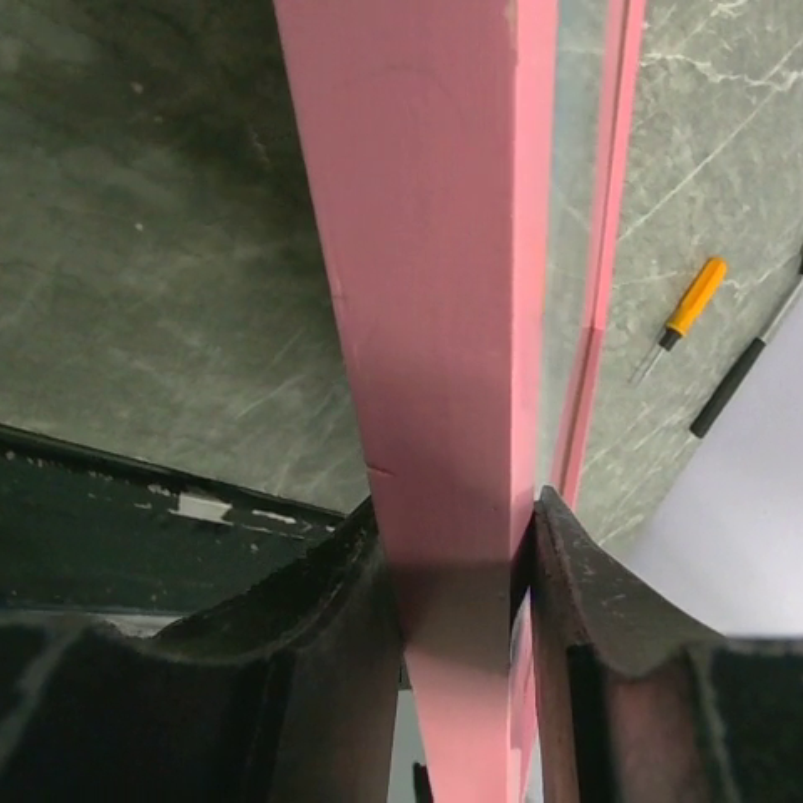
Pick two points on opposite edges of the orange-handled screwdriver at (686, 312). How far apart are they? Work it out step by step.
Physical size ≈ 12.1 cm
Edge pixels: (641, 380), (722, 259)
Size in the image = √((722 - 641)² + (380 - 259)²) = 146 px
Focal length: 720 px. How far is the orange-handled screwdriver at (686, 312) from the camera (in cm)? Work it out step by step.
Depth = focal length × physical size / size in the image = 720 × 12.1 / 146 = 59.7 cm
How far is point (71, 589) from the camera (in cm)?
29.4
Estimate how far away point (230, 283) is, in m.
0.279
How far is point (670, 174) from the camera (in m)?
0.486
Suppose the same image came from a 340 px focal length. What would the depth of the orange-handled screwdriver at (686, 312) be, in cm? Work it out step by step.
Depth = focal length × physical size / size in the image = 340 × 12.1 / 146 = 28.2 cm
